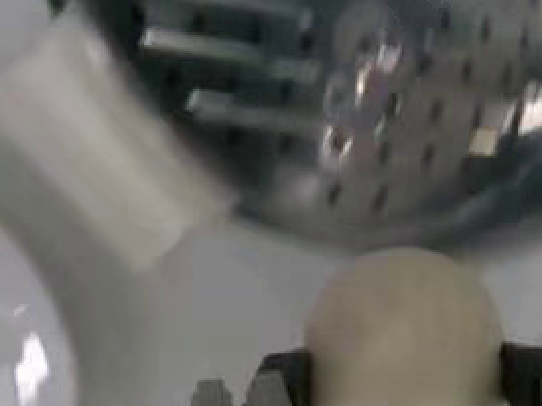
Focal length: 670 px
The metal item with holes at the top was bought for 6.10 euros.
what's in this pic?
A blurry close-up of a rounded beige object that looks like a bun between dark gripper jaws, with a shiny metal pan full of holes above it and a white rounded dish edge at the left.

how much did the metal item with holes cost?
It cost 6.10 euros.

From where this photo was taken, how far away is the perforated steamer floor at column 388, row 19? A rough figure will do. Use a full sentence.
Judging by eye, the perforated steamer floor at column 388, row 19 is 32cm from the camera.

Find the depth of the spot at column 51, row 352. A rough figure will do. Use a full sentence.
Seen from the camera, the spot at column 51, row 352 lies at a depth of 42cm.

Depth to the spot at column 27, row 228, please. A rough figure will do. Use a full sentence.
Judging by eye, the spot at column 27, row 228 is 43cm from the camera.

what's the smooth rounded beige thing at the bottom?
looks like a bun

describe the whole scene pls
A shiny, perforated metal surface with a curved rim fills the top, with slots and small holes in it. Below it, a smooth beige bun-like object sits between dark gripper parts over a pale grey surface. A pale blocky strip sits at the left near the metal rim, and a glossy white rounded edge, likely a plate, shows at the lower left.

